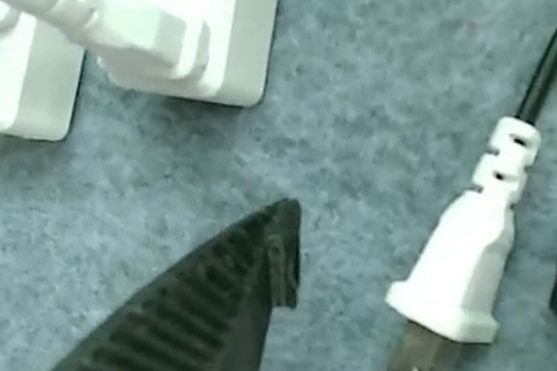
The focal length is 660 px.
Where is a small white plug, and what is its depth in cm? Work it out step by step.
Location: (448, 293)
Endpoints: (433, 330), (534, 128)
Span in the image = √((534 - 433)² + (330 - 128)²) = 226 px
Real span ≈ 3.8 cm
Distance from the camera = focal length · real span / span in the image = 660 · 3.8 / 226 = 11.1 cm
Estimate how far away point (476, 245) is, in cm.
10.9
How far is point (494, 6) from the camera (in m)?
0.128
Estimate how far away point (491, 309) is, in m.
0.123
